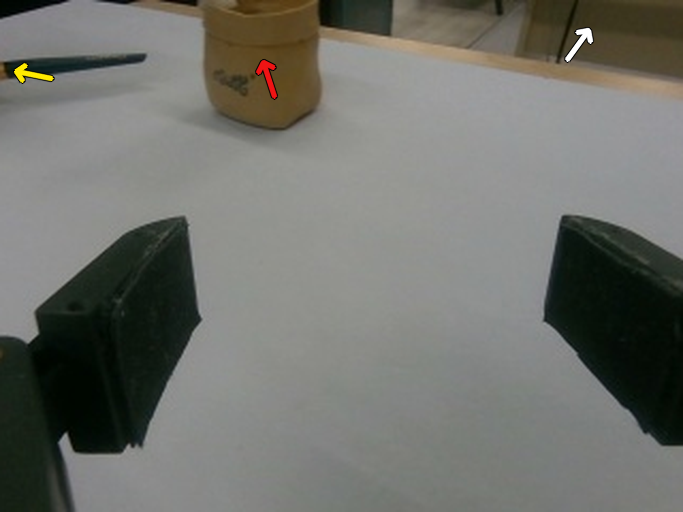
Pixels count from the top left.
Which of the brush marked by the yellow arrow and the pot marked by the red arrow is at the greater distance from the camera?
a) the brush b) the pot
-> a
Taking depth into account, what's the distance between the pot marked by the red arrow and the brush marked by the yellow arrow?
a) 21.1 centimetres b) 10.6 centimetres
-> a
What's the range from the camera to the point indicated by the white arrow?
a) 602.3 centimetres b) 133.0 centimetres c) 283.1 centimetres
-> b
